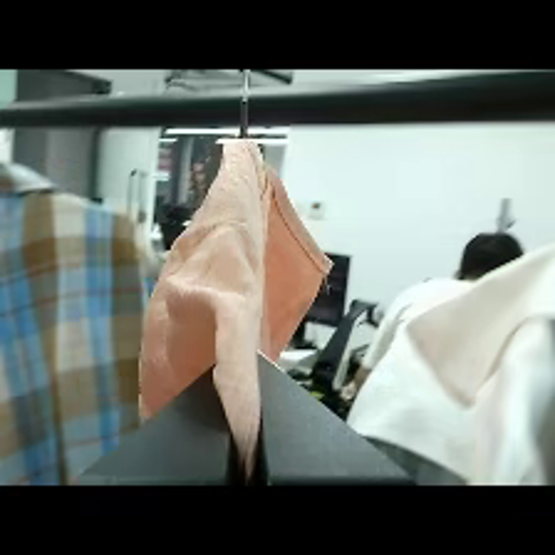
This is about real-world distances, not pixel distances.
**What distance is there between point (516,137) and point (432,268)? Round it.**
3 ft

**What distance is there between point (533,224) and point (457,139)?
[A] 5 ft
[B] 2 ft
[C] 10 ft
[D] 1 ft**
B

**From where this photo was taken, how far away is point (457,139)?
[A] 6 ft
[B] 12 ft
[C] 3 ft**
B

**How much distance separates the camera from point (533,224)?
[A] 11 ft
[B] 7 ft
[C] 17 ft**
A

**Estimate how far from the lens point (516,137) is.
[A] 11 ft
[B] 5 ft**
A

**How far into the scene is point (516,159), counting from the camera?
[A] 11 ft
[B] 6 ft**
A

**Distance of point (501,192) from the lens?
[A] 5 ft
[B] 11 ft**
B

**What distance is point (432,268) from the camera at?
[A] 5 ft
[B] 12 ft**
B

